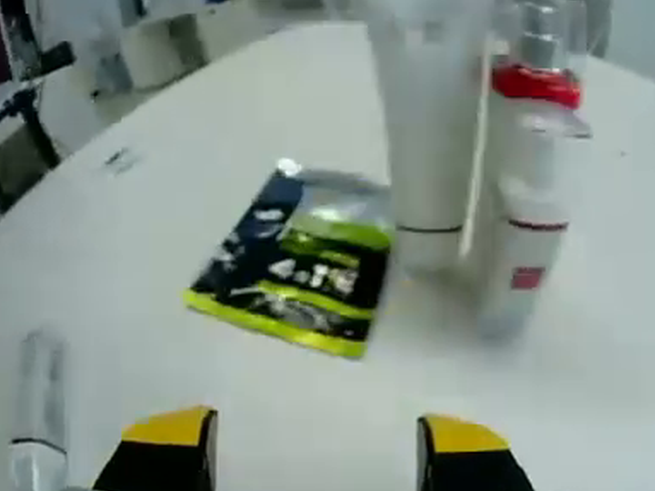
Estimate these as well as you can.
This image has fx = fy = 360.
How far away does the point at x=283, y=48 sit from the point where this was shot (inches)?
25.0
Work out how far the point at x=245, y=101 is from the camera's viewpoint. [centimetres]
44.6
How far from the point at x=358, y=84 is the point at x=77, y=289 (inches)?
15.5
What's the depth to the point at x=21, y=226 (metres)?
0.336
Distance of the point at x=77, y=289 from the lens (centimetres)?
24.1
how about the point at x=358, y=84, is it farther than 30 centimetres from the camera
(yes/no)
yes
